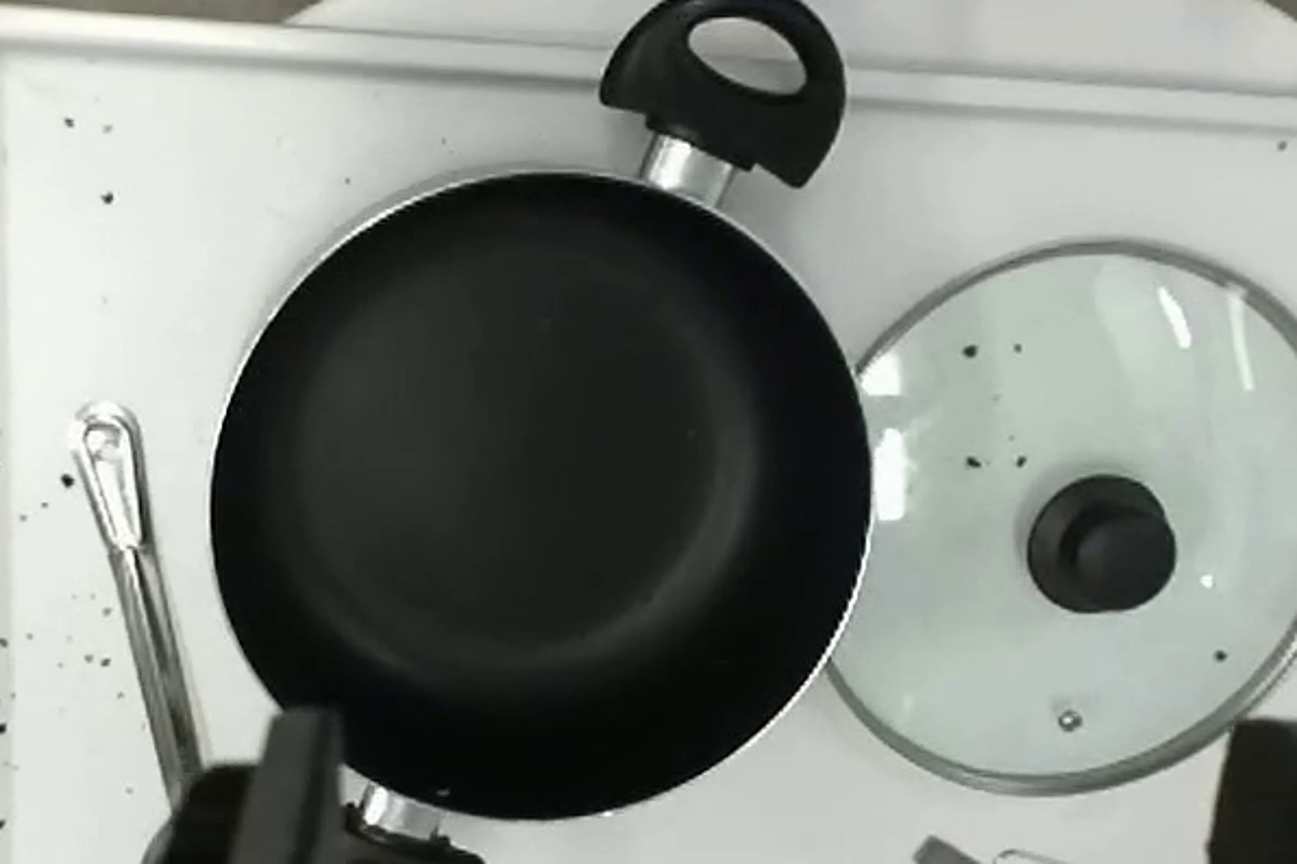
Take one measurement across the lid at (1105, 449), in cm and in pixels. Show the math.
True size ≈ 24.7 cm
Endpoints: (1075, 789), (1124, 245)
Apparent size = √((1124 - 1075)² + (789 - 245)²) = 546 px
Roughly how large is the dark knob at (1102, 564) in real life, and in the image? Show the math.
True size ≈ 5.8 cm
Endpoints: (1102, 477), (1102, 612)
Apparent size = 612 - 477 = 135 px
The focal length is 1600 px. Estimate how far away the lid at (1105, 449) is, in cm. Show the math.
Distance = focal length × true size / apparent size = 1600 × 24.7 / 546 = 72.4 cm
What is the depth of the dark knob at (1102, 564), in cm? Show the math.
Distance = focal length × true size / apparent size = 1600 × 5.8 / 135 = 68.7 cm
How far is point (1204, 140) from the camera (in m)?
0.666
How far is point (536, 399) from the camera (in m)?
0.683
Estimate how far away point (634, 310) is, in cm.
67.5
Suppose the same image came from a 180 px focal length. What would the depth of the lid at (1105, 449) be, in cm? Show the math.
Distance = focal length × true size / apparent size = 180 × 24.7 / 546 = 8.1 cm
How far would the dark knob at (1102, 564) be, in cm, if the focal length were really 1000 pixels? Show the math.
Distance = focal length × true size / apparent size = 1000 × 5.8 / 135 = 43.0 cm
